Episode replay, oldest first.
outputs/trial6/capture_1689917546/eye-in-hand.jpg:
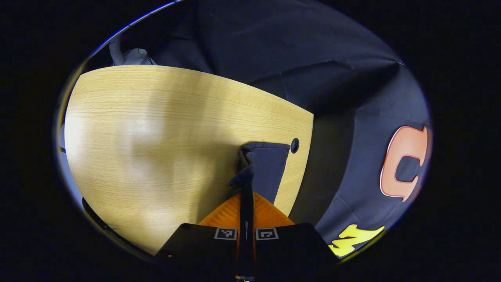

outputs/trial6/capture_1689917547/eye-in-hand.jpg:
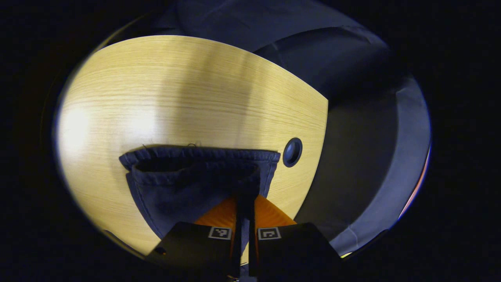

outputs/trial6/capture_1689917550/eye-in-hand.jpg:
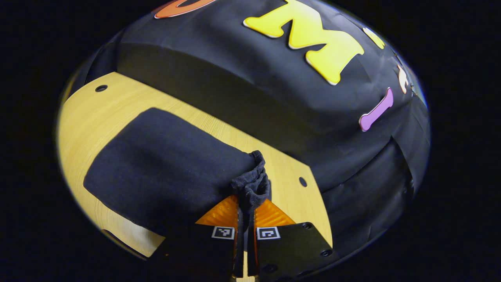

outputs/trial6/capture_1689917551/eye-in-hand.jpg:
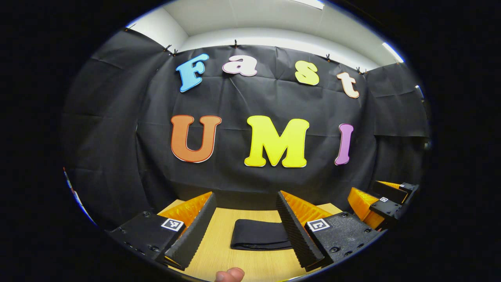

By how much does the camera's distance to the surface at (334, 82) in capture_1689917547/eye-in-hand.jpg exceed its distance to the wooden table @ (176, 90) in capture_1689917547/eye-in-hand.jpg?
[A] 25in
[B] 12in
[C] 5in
C
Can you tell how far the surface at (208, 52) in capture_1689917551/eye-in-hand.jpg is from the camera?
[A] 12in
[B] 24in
B
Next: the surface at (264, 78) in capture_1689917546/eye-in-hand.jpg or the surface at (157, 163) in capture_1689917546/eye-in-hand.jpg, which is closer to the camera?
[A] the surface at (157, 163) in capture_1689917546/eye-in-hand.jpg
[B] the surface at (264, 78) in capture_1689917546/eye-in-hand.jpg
A
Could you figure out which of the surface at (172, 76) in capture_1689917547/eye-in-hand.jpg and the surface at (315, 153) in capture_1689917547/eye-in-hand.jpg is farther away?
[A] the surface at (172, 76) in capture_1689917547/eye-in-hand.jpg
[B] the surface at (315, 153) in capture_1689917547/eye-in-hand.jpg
B
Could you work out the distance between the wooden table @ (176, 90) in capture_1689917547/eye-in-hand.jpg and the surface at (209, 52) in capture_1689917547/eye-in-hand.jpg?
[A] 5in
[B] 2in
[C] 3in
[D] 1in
C
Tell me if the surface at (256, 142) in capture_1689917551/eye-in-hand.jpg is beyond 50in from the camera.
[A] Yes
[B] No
B
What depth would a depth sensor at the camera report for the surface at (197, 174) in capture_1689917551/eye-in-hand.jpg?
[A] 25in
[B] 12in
A
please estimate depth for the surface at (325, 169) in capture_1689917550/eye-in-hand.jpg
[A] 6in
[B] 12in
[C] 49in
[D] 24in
D
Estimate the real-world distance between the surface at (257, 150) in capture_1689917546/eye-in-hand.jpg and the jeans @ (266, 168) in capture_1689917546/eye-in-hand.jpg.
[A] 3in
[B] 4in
A
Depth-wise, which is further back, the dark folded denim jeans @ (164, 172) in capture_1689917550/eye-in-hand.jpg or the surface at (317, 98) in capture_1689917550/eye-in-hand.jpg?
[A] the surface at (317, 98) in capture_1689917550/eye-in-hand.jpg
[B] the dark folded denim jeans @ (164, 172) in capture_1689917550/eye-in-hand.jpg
A
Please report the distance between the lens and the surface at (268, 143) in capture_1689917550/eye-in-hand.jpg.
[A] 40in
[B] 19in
B
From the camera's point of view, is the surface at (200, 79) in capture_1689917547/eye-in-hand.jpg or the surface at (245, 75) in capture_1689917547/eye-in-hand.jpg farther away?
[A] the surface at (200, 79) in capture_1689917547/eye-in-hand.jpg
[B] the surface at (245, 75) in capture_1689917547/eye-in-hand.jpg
B
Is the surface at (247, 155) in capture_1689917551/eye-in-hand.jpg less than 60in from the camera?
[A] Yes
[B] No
A
